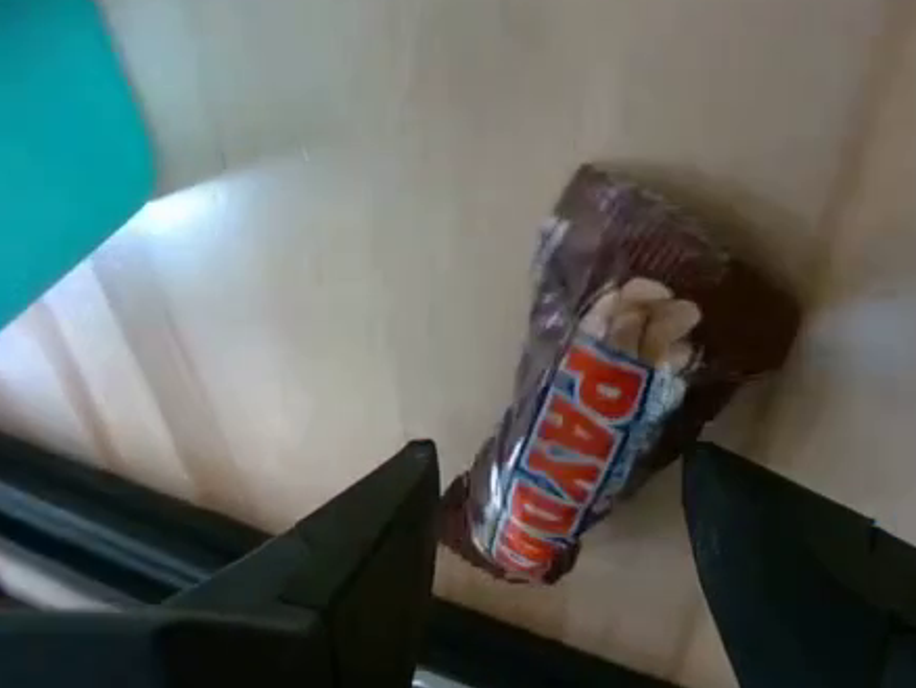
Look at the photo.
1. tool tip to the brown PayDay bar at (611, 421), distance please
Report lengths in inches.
It measures 0.5 in.
